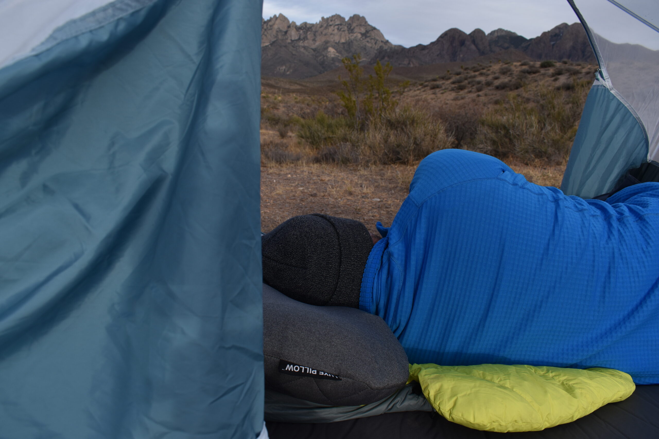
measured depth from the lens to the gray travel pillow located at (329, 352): 84.8 centimeters
